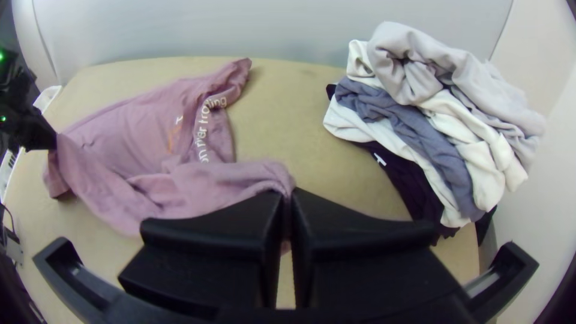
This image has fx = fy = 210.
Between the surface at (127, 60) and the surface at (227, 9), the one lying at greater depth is the surface at (127, 60).
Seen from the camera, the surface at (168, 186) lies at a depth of 22.0 centimeters.
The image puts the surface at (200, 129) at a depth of 29.3 centimeters.
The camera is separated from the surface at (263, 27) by 43.9 centimeters.
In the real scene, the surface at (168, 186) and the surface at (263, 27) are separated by 40.2 centimeters, point to point.
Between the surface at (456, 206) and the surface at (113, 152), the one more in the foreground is the surface at (456, 206).
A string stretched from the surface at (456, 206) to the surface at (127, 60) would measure 85.0 centimeters.
